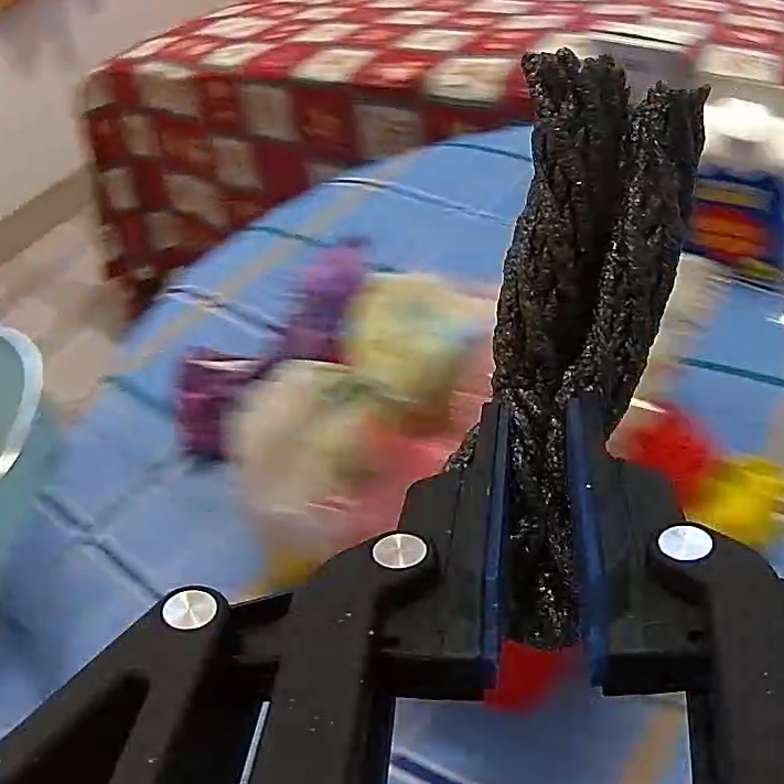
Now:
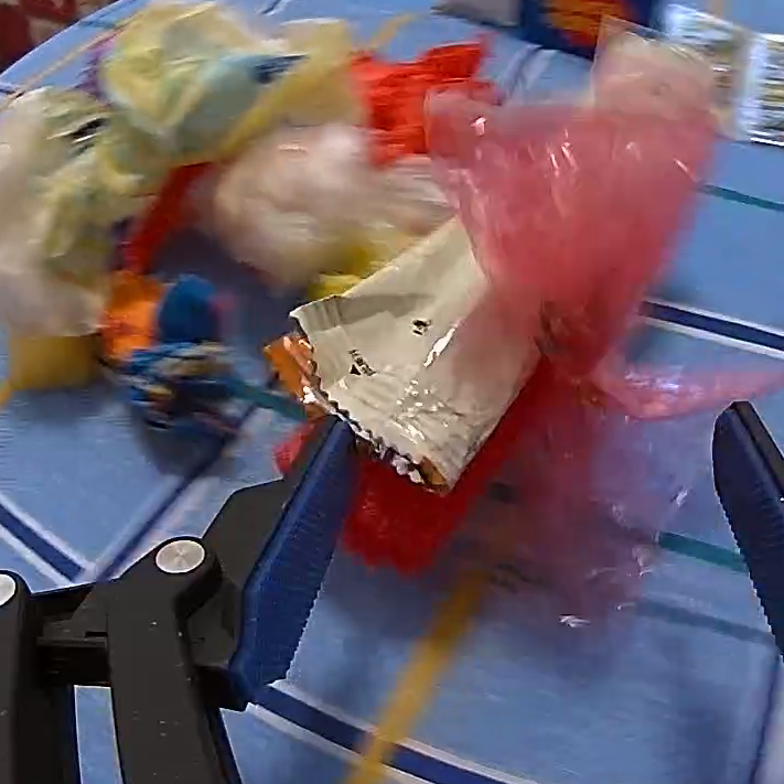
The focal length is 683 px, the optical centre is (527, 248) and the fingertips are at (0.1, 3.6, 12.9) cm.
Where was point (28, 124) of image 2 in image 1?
[302, 391]
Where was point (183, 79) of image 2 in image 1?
[426, 358]
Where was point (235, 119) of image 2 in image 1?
[456, 378]
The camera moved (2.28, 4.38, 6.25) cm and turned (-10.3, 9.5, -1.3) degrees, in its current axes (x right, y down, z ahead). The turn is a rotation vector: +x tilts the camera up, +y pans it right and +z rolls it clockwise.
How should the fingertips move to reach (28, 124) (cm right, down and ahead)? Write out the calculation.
In image 1: (302, 391)
Lens distortion: too large to triangulate
Estimated depth ≈ 15.0 cm
Right of the camera ≈ -13.9 cm
Down from the camera ≈ -3.5 cm
From the fingertips = (right, down, depth) - fingertips = (-13.9, -3.5, 15.0) - (0.1, 3.6, 12.9) = (-14.0, -7.1, 2.1) cm
Between the fingers? no
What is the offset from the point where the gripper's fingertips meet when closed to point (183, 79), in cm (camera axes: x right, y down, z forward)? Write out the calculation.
In image 1: (426, 358)
Lens distortion: too large to triangulate
Estimated depth ≈ 17.3 cm
Right of the camera ≈ -9.8 cm
Down from the camera ≈ -4.8 cm
From the fingertips = (right, down, depth) - fingertips = (-9.8, -4.8, 17.3) - (0.1, 3.6, 12.9) = (-9.9, -8.4, 4.4) cm
Between the fingers? no
